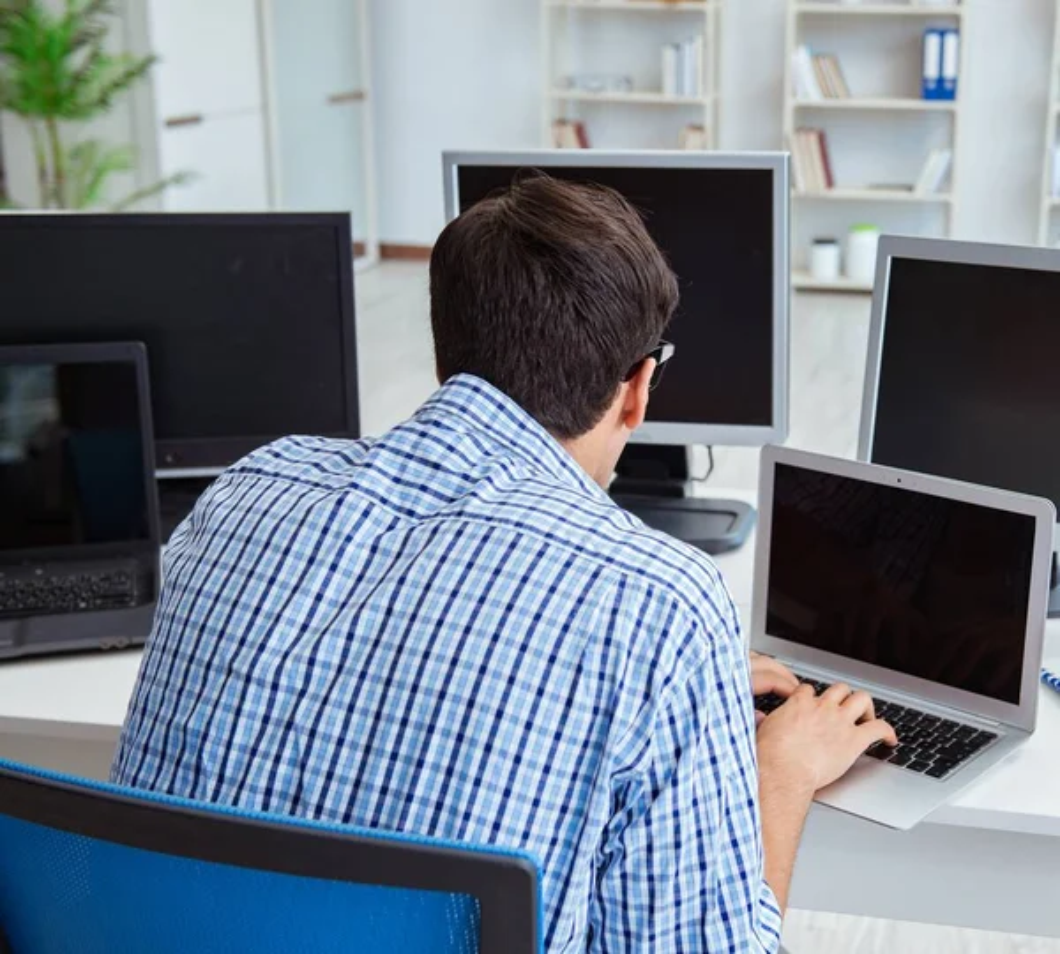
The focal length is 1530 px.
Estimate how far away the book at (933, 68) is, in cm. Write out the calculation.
Opposite edges: (932, 28), (931, 100)
Actual size ≈ 31.7 cm
Size in the image = sqrt((932 - 931)^2 + (100 - 28)^2) = 72 px
Distance = focal length * actual size / size in the image = 1530 * 31.7 / 72 = 673.6 cm
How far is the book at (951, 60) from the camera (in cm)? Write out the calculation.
Opposite edges: (952, 29), (948, 99)
Actual size ≈ 31.0 cm
Size in the image = sqrt((952 - 948)^2 + (99 - 29)^2) = 70 px
Distance = focal length * actual size / size in the image = 1530 * 31.0 / 70 = 677.6 cm
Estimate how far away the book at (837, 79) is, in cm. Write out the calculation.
Opposite edges: (831, 54), (842, 99)
Actual size ≈ 20.8 cm
Size in the image = sqrt((842 - 831)^2 + (99 - 54)^2) = 46 px
Distance = focal length * actual size / size in the image = 1530 * 20.8 / 46 = 691.8 cm
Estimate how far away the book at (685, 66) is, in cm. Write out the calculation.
Opposite edges: (686, 39), (686, 97)
Actual size ≈ 26.8 cm
Size in the image = 97 - 39 = 58 px
Distance = focal length * actual size / size in the image = 1530 * 26.8 / 58 = 707.0 cm
